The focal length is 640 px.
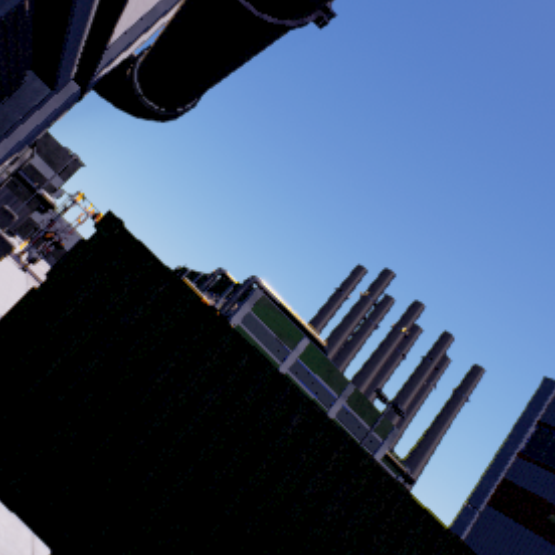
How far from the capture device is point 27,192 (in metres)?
64.4

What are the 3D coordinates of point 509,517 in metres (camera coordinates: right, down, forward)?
(10.33, 10.21, 32.06)

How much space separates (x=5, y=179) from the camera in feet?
143

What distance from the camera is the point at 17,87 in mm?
8373

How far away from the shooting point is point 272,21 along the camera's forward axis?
5245 millimetres

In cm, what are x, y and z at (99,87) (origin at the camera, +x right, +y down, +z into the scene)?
(-327, -352, 1119)

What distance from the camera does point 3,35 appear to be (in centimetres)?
565

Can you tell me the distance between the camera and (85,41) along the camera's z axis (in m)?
7.55

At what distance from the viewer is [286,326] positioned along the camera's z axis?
76.1 metres

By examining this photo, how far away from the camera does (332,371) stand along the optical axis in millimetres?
78650

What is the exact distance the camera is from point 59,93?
9.68m
